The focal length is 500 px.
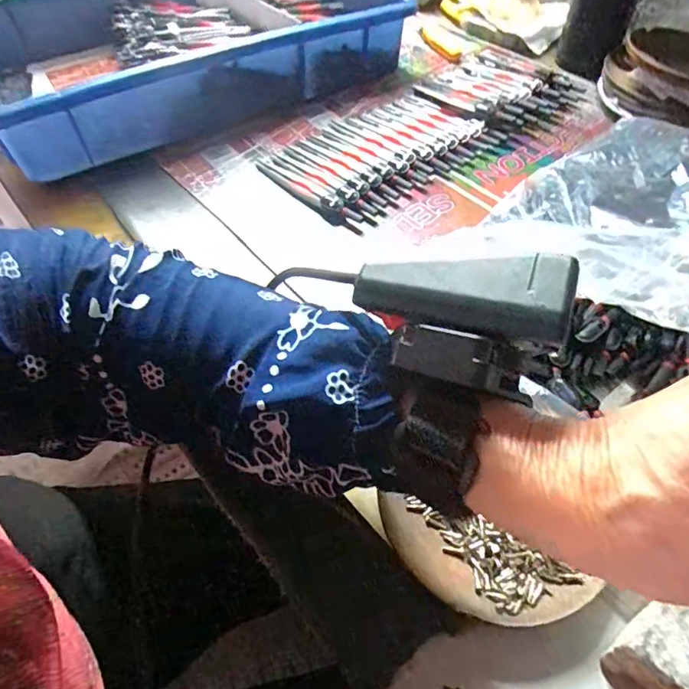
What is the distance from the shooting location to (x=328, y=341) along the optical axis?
0.180m

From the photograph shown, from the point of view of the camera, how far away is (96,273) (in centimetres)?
20.9

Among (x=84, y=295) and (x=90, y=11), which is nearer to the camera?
(x=84, y=295)

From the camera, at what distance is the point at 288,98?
1.684 feet

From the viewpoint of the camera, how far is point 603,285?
0.943 ft

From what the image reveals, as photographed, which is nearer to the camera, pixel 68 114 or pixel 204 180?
pixel 68 114

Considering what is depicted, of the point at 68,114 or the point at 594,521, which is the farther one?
the point at 68,114

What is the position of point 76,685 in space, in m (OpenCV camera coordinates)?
(-0.161, 0.204, 0.314)

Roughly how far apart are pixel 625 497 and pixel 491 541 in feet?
0.412

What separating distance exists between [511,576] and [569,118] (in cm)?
43.9

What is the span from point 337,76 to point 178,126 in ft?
0.581

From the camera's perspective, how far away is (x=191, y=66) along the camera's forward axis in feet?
1.375

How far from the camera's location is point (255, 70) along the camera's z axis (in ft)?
1.521

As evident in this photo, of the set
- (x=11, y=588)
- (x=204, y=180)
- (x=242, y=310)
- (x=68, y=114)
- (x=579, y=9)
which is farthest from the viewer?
(x=579, y=9)

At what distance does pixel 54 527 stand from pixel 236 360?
0.978 ft

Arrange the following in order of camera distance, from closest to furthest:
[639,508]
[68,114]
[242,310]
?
[639,508], [242,310], [68,114]

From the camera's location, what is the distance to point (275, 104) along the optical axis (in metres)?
0.515

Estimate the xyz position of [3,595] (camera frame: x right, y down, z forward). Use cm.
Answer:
(-17.8, 13.0, 27.0)

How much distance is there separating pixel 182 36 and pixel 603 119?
42.7 cm

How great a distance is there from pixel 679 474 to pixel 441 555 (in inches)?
5.60

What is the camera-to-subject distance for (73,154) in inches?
16.69

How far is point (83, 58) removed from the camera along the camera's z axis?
519 mm

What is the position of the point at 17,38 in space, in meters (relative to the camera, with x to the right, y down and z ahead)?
(-0.342, -0.320, 0.507)
